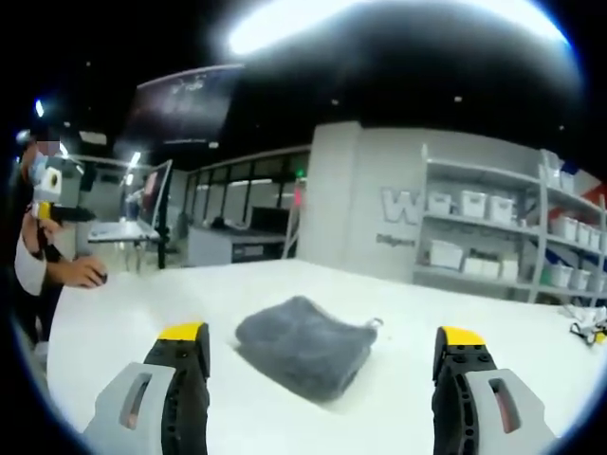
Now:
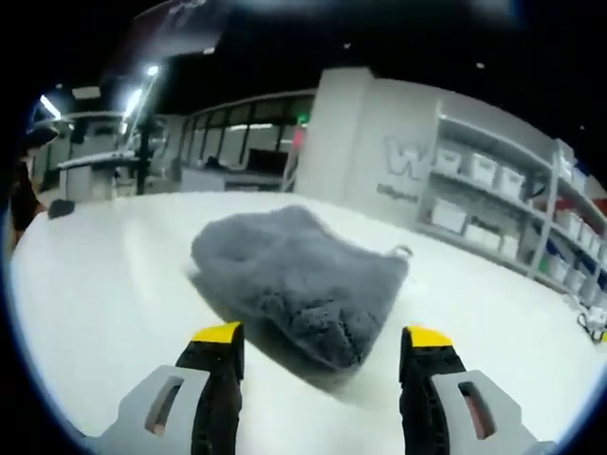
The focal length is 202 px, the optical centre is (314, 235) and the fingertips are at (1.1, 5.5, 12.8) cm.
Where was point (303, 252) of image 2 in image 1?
[307, 335]
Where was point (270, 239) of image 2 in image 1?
[287, 326]
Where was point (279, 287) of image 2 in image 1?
[294, 356]
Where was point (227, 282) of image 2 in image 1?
[263, 354]
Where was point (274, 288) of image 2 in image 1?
[291, 357]
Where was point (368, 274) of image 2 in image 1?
[343, 346]
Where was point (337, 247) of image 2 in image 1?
[326, 329]
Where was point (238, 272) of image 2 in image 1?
[269, 349]
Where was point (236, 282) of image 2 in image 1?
[269, 354]
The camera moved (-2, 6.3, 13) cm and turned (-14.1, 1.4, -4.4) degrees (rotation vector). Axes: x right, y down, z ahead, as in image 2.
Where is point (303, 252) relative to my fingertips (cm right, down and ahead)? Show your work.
Match in image 1: (307, 335)
Lens distortion: too large to triangulate
Depth ≈ 19.1 cm
Right of the camera = (x - centre x) · depth / focal length = (303 - 314) · 19.1 / 202 = -1.0 cm
Down from the camera = (y - centre y) · depth / focal length = (252 - 235) · 19.1 / 202 = 1.6 cm
From the fingertips = (right, down, depth) - fingertips = (-1.0, 1.6, 19.1) - (1.1, 5.5, 12.8) = (-2.1, -3.9, 6.3) cm
Between the fingers? no
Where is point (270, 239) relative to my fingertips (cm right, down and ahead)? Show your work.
Match in image 1: (287, 326)
Lens distortion: too large to triangulate
Depth ≈ 20.2 cm
Right of the camera = (x - centre x) · depth / focal length = (270 - 314) · 20.2 / 202 = -4.4 cm
Down from the camera = (y - centre y) · depth / focal length = (239 - 235) · 20.2 / 202 = 0.4 cm
From the fingertips = (right, down, depth) - fingertips = (-4.4, 0.4, 20.2) - (1.1, 5.5, 12.8) = (-5.5, -5.1, 7.4) cm
Between the fingers? no
